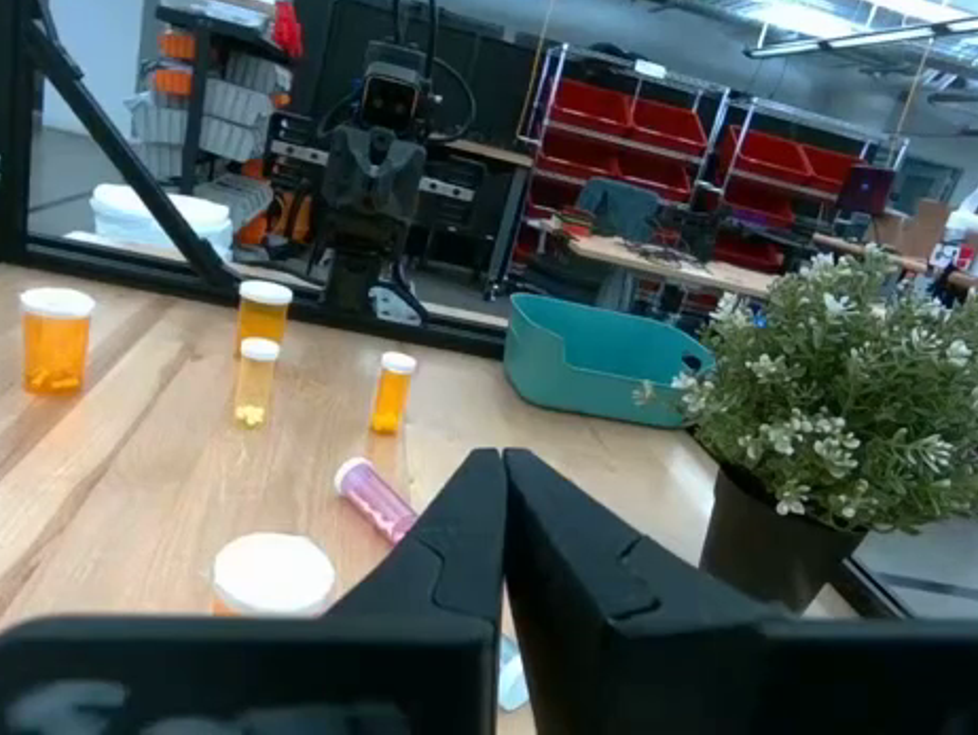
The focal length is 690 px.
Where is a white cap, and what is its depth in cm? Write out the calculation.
Position in the image: (269, 568)
Edge pixels: (212, 575), (333, 575)
Span in pixels = 333 − 212 = 121 px
Physical span ≈ 4.5 cm
Distance = focal length × physical span / span in pixels = 690 × 4.5 / 121 = 25.7 cm
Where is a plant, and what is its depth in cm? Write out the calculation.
Position in the image: (854, 399)
Edge pixels: (811, 515), (911, 286)
Span in pixels = √((911 − 811)² + (515 − 286)²) = 250 px
Physical span ≈ 13.2 cm
Distance = focal length × physical span / span in pixels = 690 × 13.2 / 250 = 36.4 cm
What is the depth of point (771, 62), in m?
4.659
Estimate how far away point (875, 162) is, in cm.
450.8
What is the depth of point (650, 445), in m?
0.644
